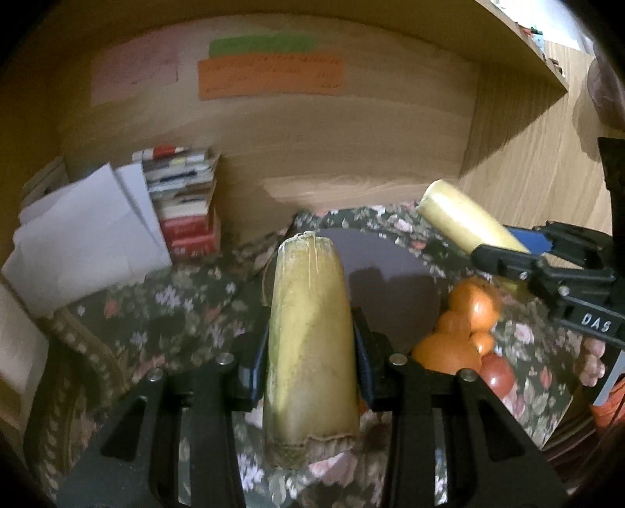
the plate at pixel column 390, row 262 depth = 11.7 in.
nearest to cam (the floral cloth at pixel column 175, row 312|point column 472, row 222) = Point column 472, row 222.
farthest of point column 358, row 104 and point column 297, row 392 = Point column 358, row 104.
